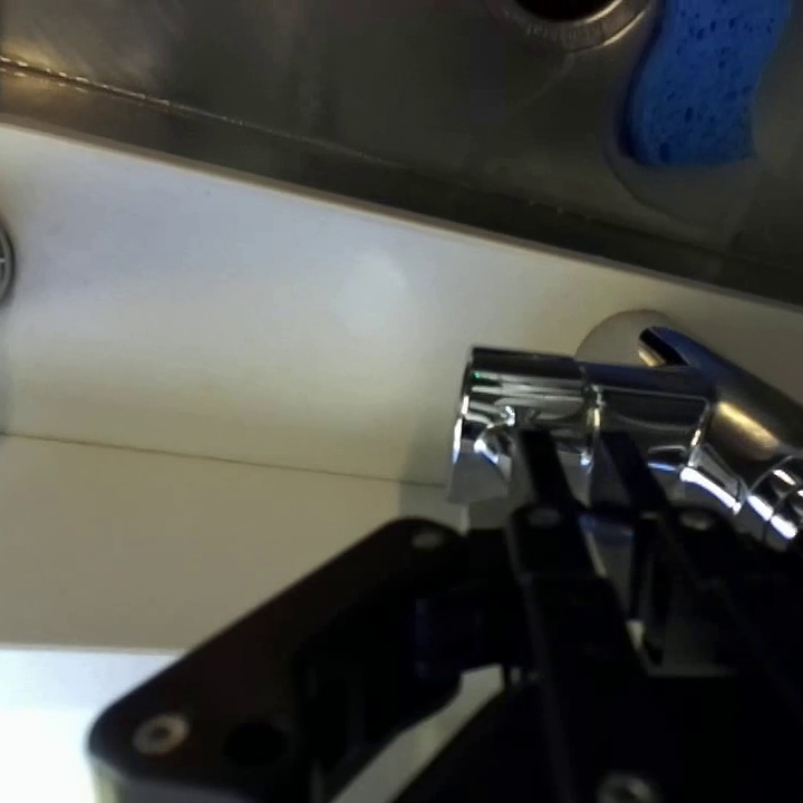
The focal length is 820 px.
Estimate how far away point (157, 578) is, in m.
0.223
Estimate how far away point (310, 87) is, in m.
0.406
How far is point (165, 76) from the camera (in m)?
0.385
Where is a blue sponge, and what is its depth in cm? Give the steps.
Pixel: (715, 37)
Edge pixels: (642, 61), (753, 91)
Size in the image = √((753 - 642)² + (91 - 61)²) = 115 px
True size ≈ 6.4 cm
Depth = focal length × true size / size in the image = 820 × 6.4 / 115 = 45.6 cm
